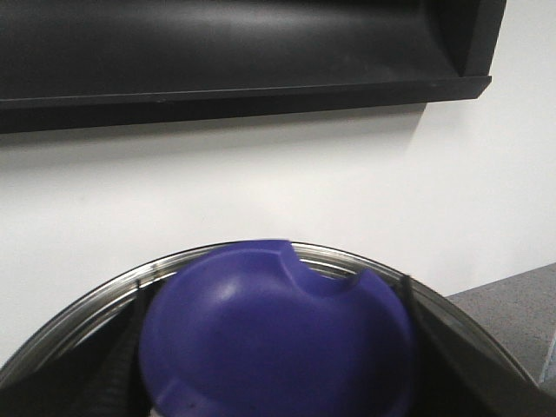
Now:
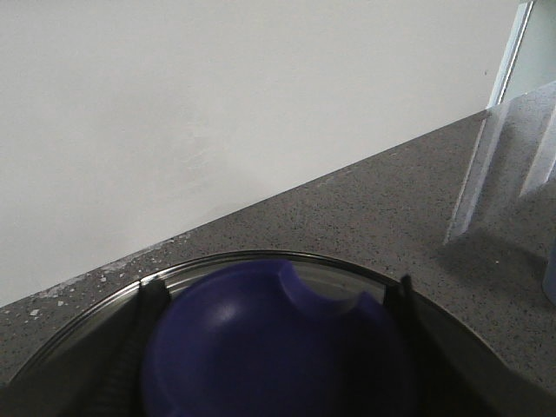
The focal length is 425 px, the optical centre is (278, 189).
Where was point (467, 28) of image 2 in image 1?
out of view
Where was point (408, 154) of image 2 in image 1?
[505, 291]
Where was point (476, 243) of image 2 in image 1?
out of view
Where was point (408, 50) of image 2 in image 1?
[504, 205]
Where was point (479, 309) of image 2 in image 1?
out of view
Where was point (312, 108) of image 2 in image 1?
[422, 246]
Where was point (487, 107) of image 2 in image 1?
out of view
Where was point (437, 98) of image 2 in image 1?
[531, 243]
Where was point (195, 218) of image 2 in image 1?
hidden
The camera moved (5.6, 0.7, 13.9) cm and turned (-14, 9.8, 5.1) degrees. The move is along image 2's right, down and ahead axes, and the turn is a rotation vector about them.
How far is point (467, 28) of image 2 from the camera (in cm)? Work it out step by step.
Same point in image 1: out of view, so can't triangulate
Depth ≈ 53.9 cm
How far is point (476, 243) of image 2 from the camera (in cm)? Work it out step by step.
Same point in image 1: out of view, so can't triangulate
Depth ≈ 42.2 cm
